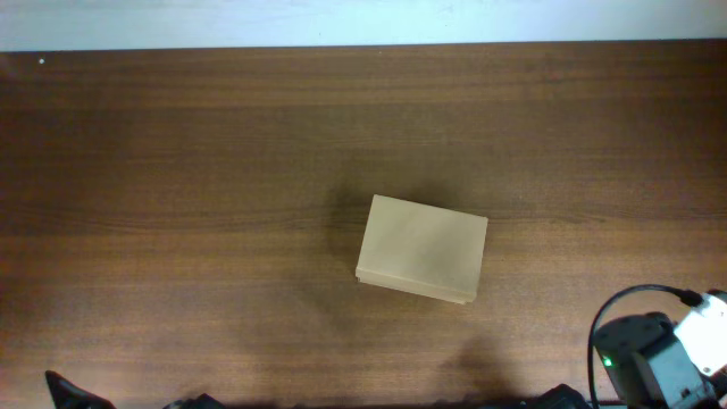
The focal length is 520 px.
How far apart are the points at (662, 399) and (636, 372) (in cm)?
2.7
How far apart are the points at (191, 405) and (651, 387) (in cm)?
56.0
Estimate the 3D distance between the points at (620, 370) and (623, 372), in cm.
0.2
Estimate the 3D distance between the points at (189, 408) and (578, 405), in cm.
52.1
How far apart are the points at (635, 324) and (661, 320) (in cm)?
11.9
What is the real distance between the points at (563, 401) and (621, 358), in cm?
29.7
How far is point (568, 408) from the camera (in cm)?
68.8
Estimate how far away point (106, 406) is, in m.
0.58
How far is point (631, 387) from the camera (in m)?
0.44
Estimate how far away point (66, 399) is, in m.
0.54
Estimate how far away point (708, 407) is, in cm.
42.5
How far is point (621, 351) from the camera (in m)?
0.44
